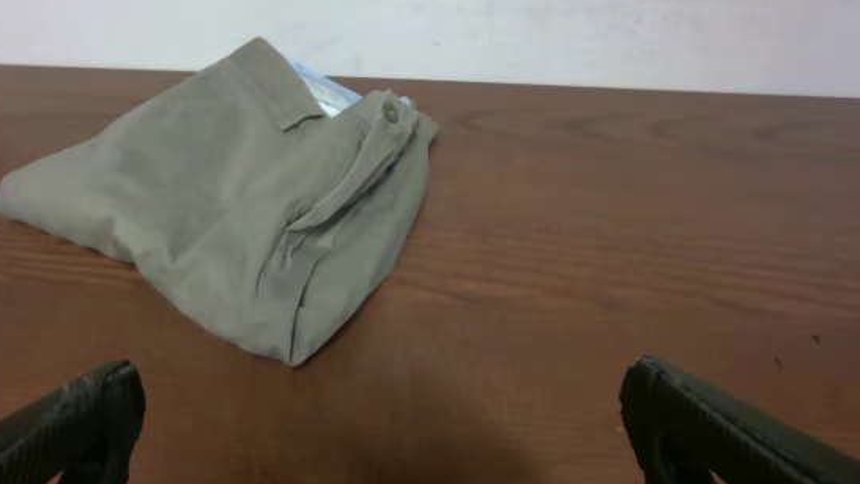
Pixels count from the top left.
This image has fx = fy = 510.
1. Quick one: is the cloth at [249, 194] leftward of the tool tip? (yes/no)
Yes.
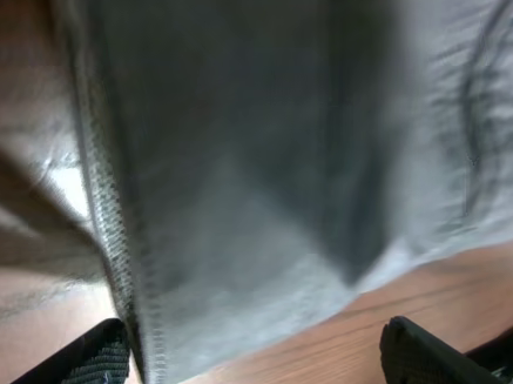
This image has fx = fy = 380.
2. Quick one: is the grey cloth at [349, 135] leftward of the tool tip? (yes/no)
No.
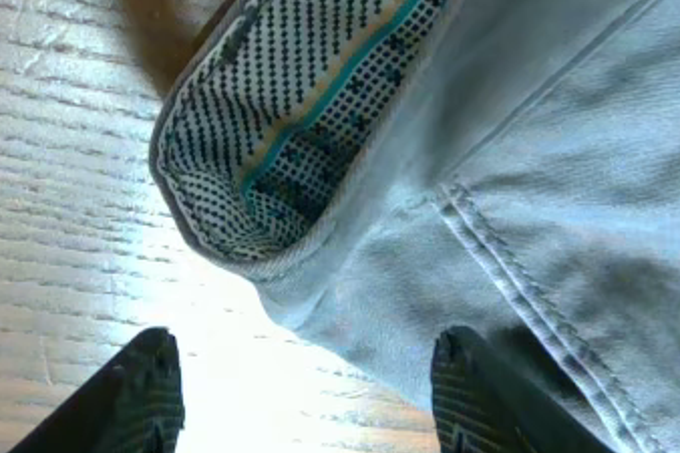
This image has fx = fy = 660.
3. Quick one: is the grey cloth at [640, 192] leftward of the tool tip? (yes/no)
No.
